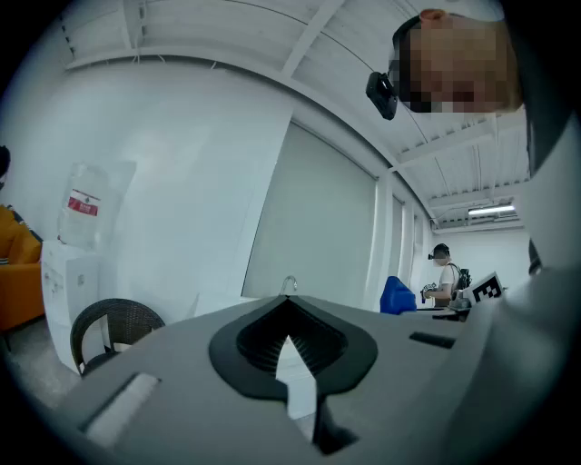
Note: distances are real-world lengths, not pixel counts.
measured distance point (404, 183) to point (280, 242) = 2586 mm
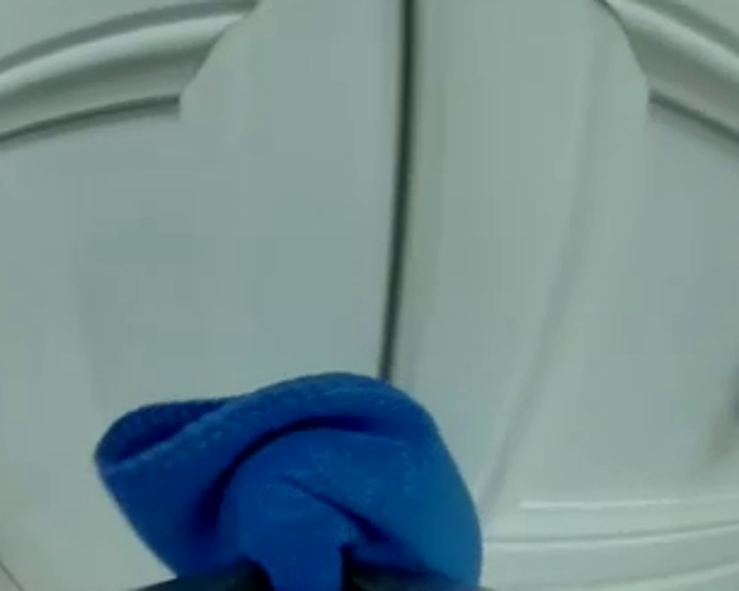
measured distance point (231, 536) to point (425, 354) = 73 mm
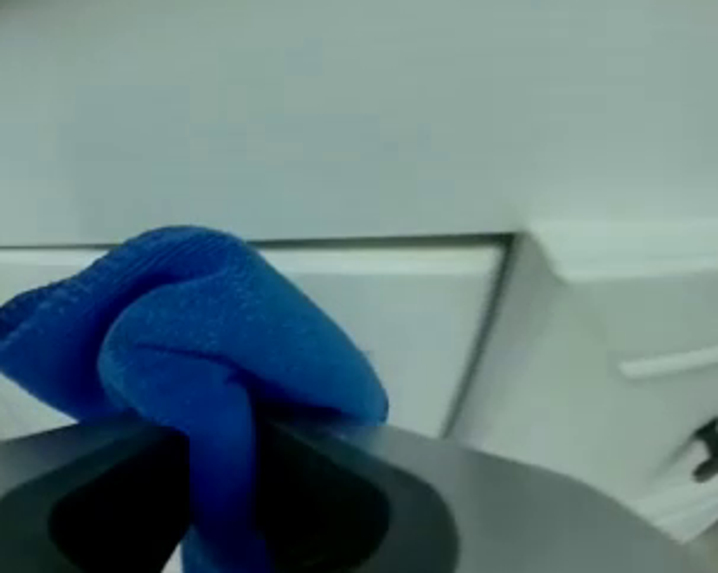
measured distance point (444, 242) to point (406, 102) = 36 mm
